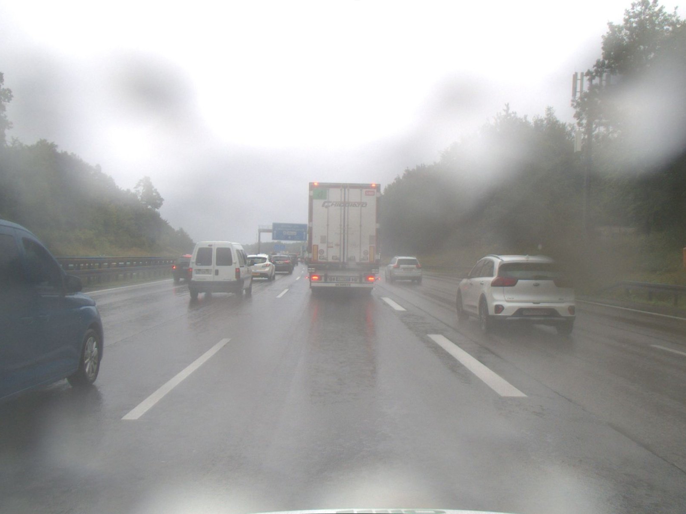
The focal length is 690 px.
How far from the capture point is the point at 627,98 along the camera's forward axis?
44.7 meters

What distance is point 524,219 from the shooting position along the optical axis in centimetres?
6400

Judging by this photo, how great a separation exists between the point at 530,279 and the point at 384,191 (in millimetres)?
12639

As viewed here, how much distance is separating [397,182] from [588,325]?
42.7 feet

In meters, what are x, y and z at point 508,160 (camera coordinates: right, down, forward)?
(17.37, -9.67, 72.22)

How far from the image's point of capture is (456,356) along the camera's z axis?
10624 millimetres

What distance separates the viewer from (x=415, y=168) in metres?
24.8

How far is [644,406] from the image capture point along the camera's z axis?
286 inches

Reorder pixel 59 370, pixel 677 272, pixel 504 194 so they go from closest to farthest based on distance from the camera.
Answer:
pixel 59 370 < pixel 677 272 < pixel 504 194

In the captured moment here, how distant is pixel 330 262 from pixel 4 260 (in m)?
19.1

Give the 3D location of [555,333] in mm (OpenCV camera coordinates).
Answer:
(3832, 1305, 12430)

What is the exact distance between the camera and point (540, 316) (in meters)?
12.3

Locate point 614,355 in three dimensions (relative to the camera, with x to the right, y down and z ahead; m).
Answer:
(4.68, 1.61, 11.85)

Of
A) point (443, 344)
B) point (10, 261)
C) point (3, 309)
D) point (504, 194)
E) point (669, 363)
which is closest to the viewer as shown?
point (3, 309)

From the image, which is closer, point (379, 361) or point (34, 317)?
point (34, 317)

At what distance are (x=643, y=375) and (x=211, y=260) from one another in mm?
16398

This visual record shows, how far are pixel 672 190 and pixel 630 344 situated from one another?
27.1 metres

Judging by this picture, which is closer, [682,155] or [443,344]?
[443,344]

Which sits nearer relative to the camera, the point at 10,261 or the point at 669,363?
the point at 10,261

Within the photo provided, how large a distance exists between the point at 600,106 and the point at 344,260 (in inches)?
861

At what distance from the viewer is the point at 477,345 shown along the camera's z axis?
12448 mm

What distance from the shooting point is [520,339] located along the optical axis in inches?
491

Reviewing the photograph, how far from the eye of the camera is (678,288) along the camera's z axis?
23587 mm
